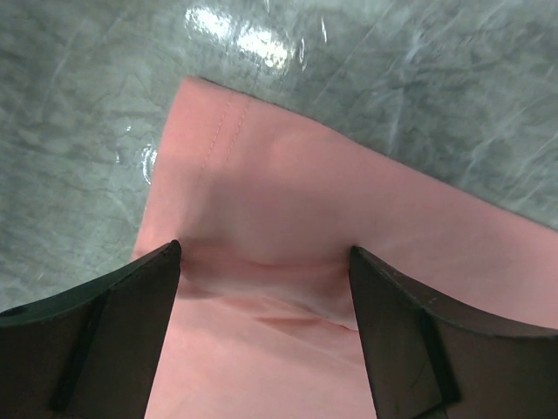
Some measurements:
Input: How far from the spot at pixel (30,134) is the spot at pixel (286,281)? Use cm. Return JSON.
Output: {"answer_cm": 13.2}
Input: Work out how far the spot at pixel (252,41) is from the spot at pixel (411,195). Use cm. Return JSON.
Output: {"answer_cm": 8.6}
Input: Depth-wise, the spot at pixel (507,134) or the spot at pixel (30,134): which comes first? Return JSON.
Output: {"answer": "spot at pixel (507,134)"}
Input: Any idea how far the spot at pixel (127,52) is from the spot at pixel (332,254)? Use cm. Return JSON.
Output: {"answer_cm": 11.7}
